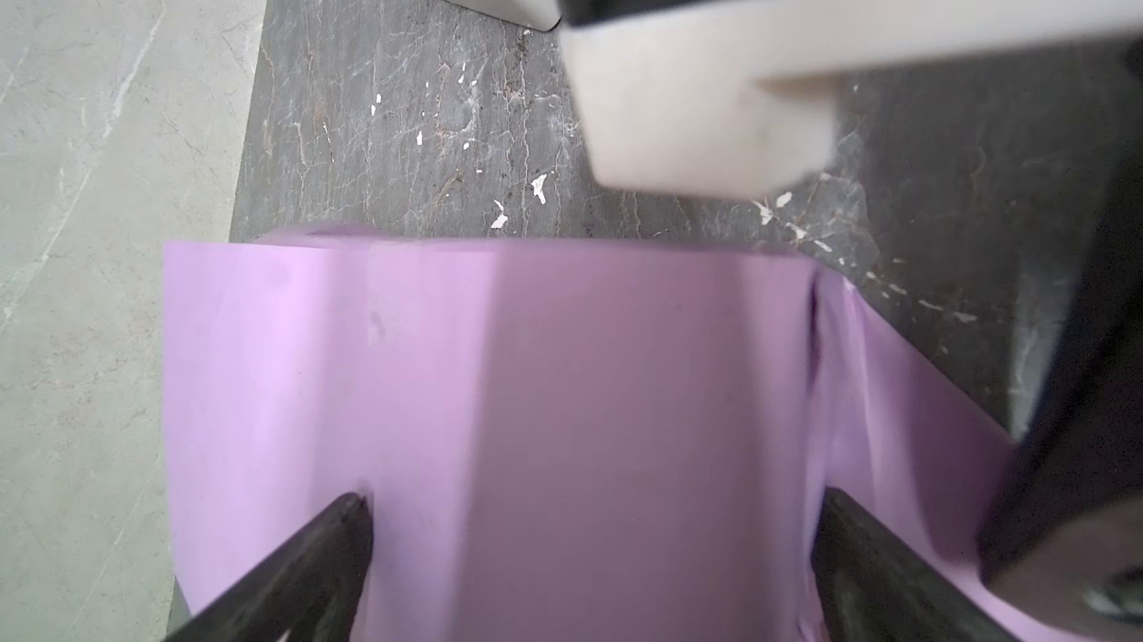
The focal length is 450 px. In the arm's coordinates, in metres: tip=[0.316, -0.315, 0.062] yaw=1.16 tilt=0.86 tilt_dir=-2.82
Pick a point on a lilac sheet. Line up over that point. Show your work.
Lilac sheet: at (487, 396)
Going straight down, the gripper lands at: (689, 470)
Error right in the picture ≈ -0.008 m
Error up in the picture ≈ 0.026 m
Picture right, in the arm's axes = (cos(yaw), sin(yaw)) = (cos(1.16), sin(1.16)) = (0.399, 0.917)
Picture up, in the arm's axes = (-sin(yaw), cos(yaw)) = (-0.917, 0.399)
Move = error right × picture right + error up × picture up = -0.008 × (0.399, 0.917) + 0.026 × (-0.917, 0.399) = (-0.027, 0.003) m
Target = tip + move = (0.316, -0.315) + (-0.027, 0.003) = (0.289, -0.312) m
Length of the move = √((-0.027)² + 0.003²) = 0.027 m
Lined up before the move (within 0.02 m)? 0.027 ≥ 0.02, so no
